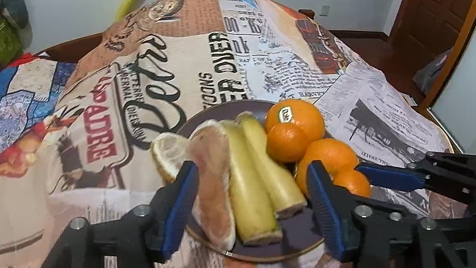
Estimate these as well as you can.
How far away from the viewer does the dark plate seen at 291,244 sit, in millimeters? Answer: 176 mm
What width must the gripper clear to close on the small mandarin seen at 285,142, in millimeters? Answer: 37 mm
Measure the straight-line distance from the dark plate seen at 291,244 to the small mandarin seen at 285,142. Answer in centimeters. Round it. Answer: 9 cm
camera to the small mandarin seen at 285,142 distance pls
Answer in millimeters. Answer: 195 mm
